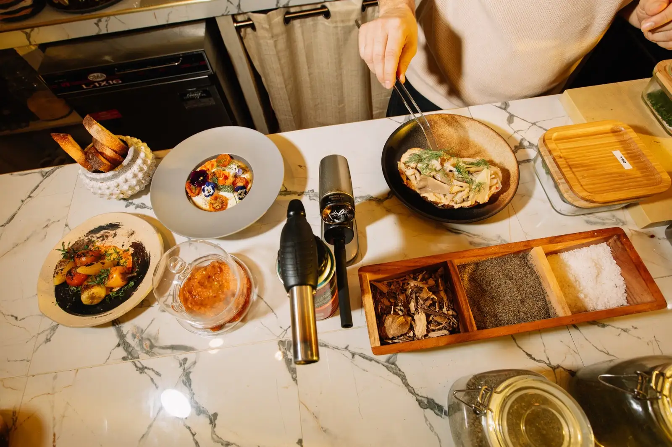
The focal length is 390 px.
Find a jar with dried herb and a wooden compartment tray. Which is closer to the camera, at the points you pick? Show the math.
Jar with dried herb: pixel (515, 412), depth: about 44.6 cm
Wooden compartment tray: pixel (539, 252), depth: about 57.6 cm
Compare the depths: 44.6 < 57.6
Closer to the camera: jar with dried herb
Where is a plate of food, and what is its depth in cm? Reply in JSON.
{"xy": [451, 170], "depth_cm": 63.1}
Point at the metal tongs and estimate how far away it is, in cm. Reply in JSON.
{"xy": [413, 113], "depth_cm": 66.8}
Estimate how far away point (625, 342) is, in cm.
55.8
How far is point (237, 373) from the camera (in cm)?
56.5
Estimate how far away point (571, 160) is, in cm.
64.7
